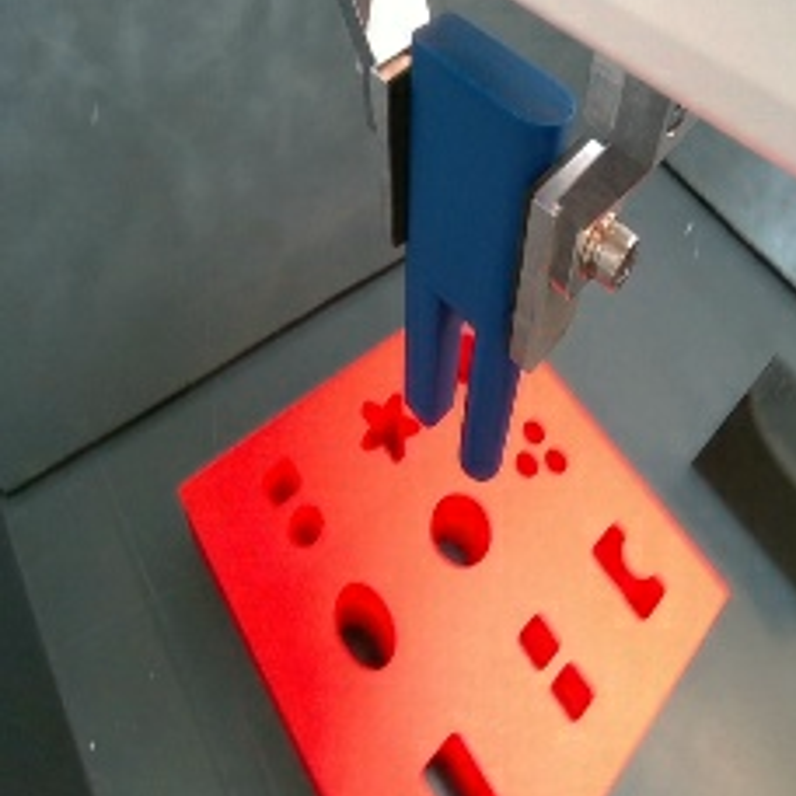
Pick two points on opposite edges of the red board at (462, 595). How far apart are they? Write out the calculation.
True span ≈ 23.3 cm
Edge pixels: (289, 721), (634, 472)
Apparent span = √((634 − 289)² + (721 − 472)²) = 425 px
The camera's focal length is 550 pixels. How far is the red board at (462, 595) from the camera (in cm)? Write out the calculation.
Distance from the camera = focal length × true span / apparent span = 550 × 23.3 / 425 = 30.2 cm
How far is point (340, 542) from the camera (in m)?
0.300
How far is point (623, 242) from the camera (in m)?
0.103
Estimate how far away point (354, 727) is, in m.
0.259
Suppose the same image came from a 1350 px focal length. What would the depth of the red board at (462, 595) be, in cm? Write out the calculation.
Distance from the camera = focal length × true span / apparent span = 1350 × 23.3 / 425 = 74.0 cm
